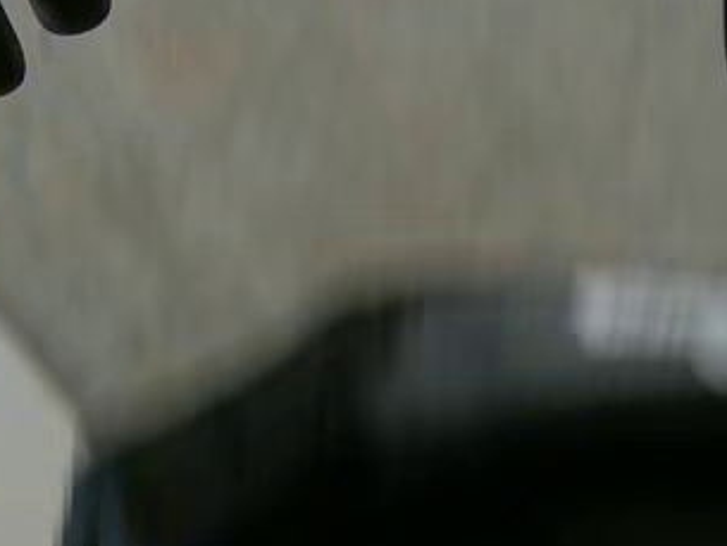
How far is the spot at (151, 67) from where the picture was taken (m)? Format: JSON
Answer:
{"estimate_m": 0.521}
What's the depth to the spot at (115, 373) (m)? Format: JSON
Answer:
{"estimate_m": 0.537}
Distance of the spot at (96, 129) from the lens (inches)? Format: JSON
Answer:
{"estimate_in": 20.7}
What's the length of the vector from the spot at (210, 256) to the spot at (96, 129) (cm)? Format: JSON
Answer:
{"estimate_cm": 9.5}
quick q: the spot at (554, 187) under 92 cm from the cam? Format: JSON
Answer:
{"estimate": true}
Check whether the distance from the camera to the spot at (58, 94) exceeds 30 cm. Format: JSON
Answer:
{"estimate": true}
